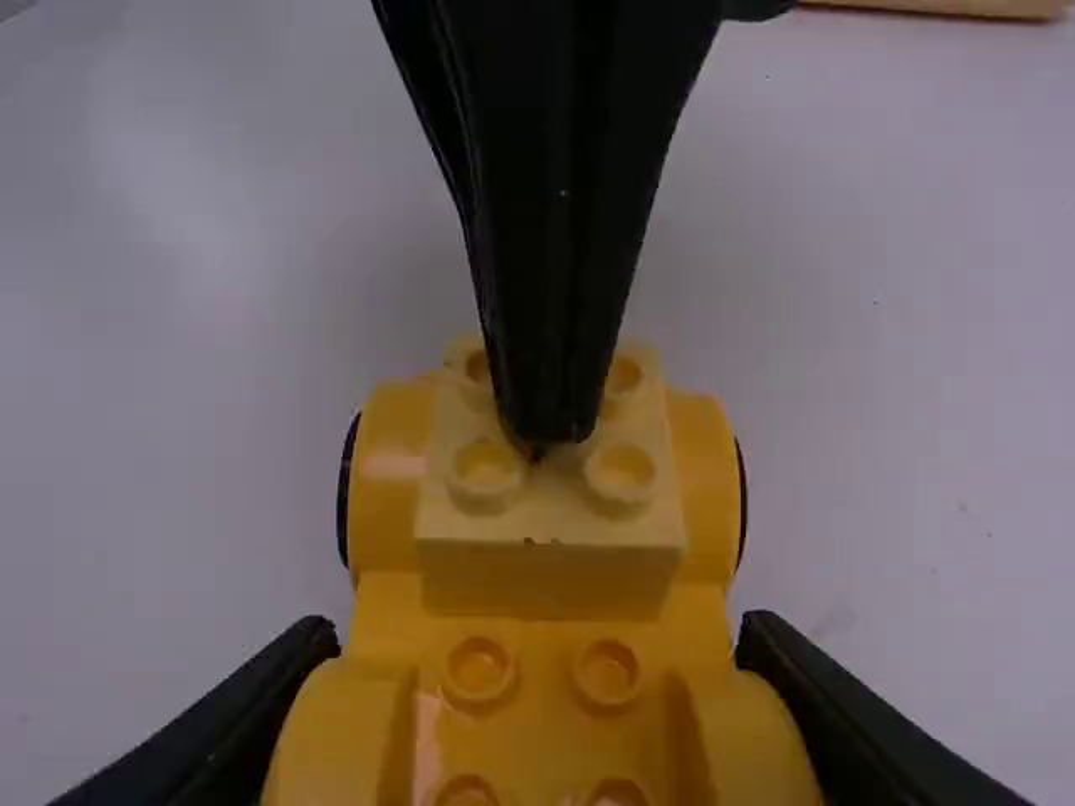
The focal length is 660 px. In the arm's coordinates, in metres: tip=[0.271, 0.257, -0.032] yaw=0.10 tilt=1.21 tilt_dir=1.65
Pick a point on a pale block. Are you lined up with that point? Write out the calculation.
Pale block: at (551, 568)
Spot straight below the gripper: (544, 652)
Offset right in the image ≈ 0.000 m
Offset up in the image ≈ -0.001 m
Image right, in the arm's axes = (cos(yaw), sin(yaw)) = (cos(0.10), sin(0.10)) = (0.995, 0.100)
Image up, in the arm's axes = (-sin(yaw), cos(yaw)) = (-0.100, 0.995)
Move = offset right * image right + offset up * image up = 0.000 * (0.995, 0.100) + (-0.001) * (-0.100, 0.995) = (0.000, -0.001) m
Goal = tip + move = (0.271, 0.257) + (0.000, -0.001) = (0.271, 0.256) m
Length of the move = sqrt(0.000^2 + (-0.001)^2) = 0.001 m
Lined up (within 0.02 m)? 0.001 < 0.02, so yes
